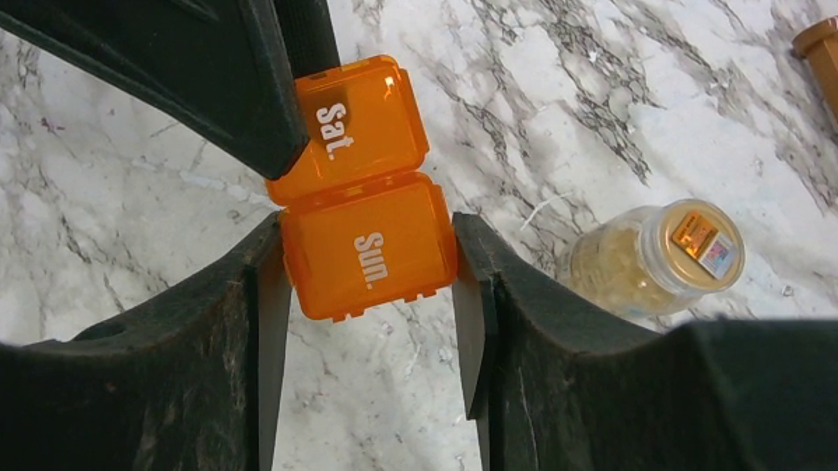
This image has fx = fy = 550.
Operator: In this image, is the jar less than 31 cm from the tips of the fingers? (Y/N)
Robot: Y
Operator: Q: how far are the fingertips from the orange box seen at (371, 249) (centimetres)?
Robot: That's about 2 cm.
